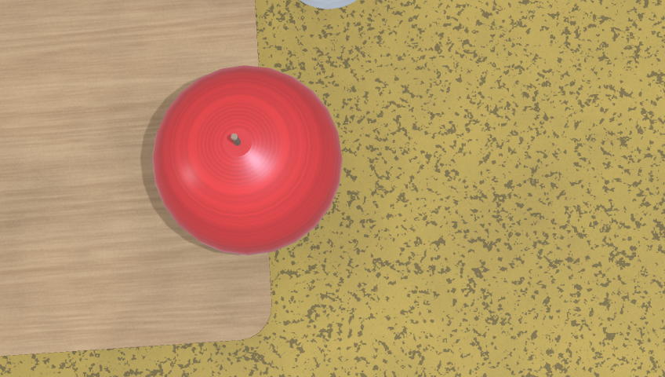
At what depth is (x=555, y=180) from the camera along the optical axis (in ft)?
1.927

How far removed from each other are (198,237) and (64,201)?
0.079m

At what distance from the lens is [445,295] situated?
581 millimetres

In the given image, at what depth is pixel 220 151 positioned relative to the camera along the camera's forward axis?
52.5cm

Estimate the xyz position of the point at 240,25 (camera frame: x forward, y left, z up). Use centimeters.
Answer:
(60.4, 4.0, 7.0)

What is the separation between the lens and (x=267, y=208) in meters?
0.529

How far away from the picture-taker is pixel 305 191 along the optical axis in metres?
0.533

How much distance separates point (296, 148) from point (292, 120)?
0.035 feet

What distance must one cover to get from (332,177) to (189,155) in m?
0.056

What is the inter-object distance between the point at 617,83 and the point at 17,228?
0.260 meters

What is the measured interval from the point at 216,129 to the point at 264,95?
23mm

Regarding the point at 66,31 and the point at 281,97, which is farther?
the point at 66,31

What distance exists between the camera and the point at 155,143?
0.548 m

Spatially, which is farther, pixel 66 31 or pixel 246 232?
pixel 66 31

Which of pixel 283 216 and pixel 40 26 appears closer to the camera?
pixel 283 216

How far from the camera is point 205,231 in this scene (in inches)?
21.21

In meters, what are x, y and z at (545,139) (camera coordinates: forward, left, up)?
(0.590, -0.089, 0.021)

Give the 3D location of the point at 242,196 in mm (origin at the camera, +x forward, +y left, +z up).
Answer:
(526, 34, -3)

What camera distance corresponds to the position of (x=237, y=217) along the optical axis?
0.529 meters

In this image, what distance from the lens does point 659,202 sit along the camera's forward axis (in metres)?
0.583
